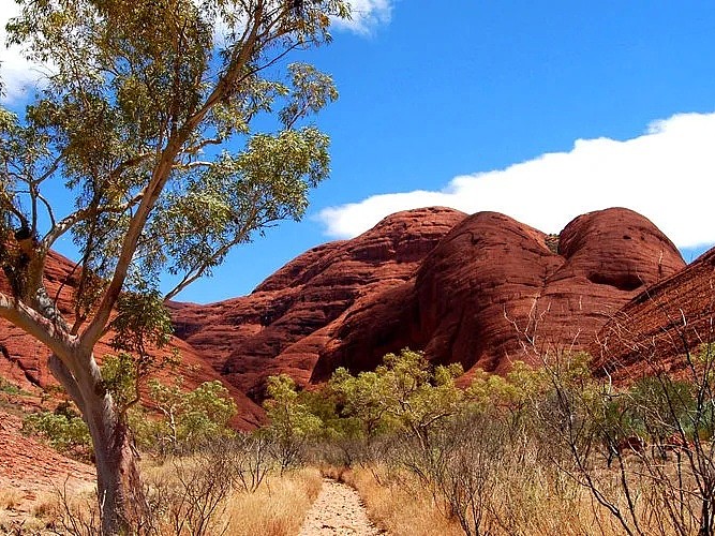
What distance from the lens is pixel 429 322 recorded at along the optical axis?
62.4m

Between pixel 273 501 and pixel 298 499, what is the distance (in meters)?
1.98

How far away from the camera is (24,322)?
8.01m

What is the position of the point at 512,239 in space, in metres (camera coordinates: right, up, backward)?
(15.03, 2.75, -61.45)

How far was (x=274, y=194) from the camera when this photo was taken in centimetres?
987

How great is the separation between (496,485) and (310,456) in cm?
2649

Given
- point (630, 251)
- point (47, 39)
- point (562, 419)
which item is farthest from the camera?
point (630, 251)

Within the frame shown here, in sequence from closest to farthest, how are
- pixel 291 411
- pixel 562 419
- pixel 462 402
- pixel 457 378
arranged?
pixel 562 419, pixel 462 402, pixel 291 411, pixel 457 378

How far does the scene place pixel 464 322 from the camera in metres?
54.9

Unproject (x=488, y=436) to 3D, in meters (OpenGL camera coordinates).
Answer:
(2.00, -2.59, -9.73)

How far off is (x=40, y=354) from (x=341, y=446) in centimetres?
2324

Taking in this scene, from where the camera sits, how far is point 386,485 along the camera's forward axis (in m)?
16.6

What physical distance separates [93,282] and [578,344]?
38200mm

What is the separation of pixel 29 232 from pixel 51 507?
4577 millimetres

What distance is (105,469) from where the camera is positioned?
27.0 feet

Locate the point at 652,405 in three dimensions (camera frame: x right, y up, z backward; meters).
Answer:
(1.77, -0.83, -3.83)

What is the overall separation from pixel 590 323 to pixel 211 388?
26.9 m

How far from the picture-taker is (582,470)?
3223 millimetres

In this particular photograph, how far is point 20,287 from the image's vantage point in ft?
28.4

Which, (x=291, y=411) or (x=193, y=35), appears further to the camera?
(x=291, y=411)

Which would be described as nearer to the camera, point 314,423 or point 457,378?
point 314,423

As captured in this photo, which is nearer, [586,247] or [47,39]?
[47,39]

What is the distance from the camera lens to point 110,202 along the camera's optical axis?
9832 millimetres
